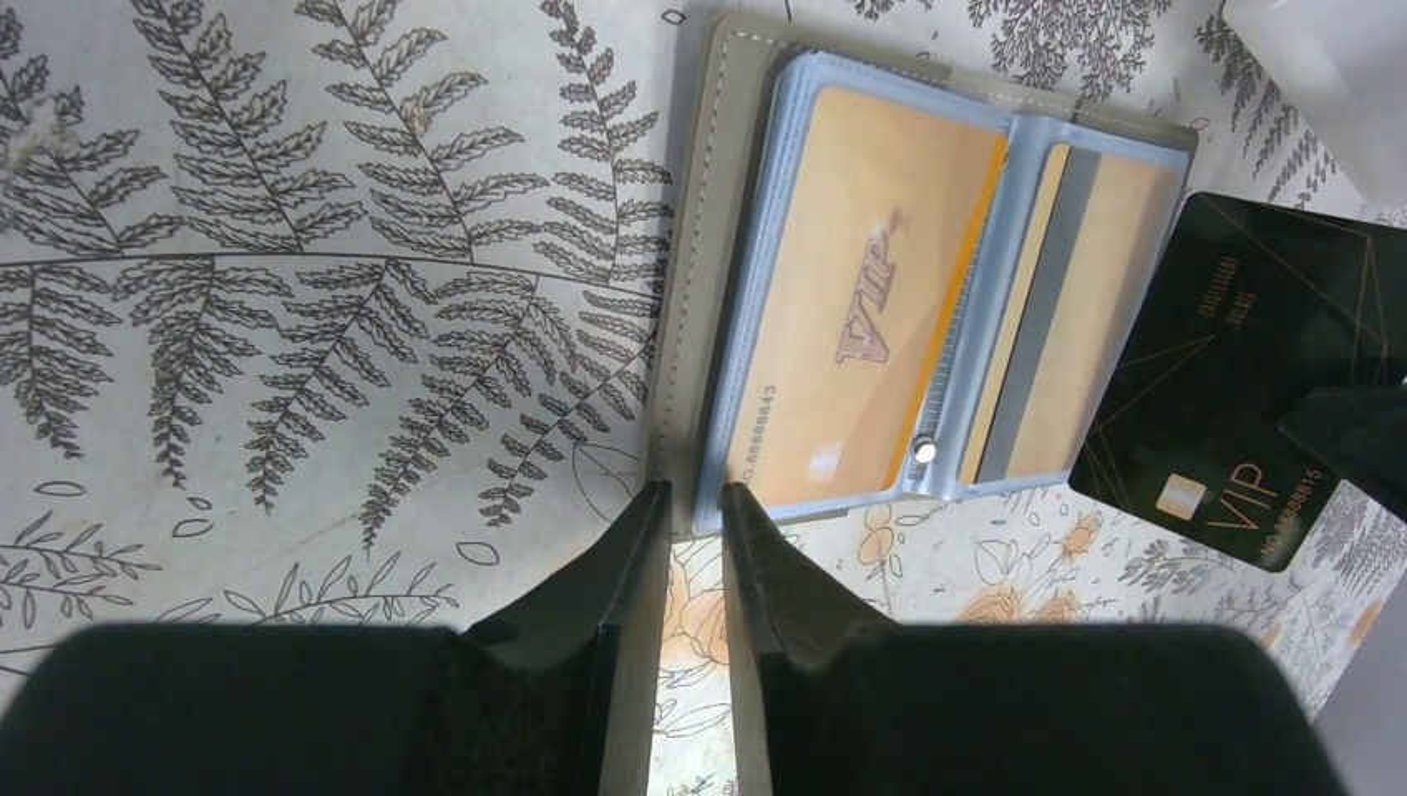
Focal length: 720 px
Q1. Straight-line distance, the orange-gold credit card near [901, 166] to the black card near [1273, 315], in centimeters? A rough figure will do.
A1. Approx. 11 centimeters.

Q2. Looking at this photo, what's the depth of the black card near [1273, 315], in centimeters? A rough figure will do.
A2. Approx. 17 centimeters.

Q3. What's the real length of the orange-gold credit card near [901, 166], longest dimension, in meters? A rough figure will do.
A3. Approx. 0.08 meters.

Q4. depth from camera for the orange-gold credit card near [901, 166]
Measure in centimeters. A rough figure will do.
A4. Approx. 14 centimeters.

